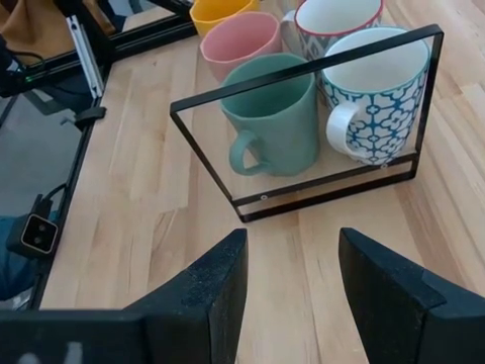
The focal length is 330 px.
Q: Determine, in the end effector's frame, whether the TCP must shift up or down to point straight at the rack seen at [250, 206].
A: You'd move down.
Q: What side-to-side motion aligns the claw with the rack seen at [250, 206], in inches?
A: About 1.1 in to the left, I think.
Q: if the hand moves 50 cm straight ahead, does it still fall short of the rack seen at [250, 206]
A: No
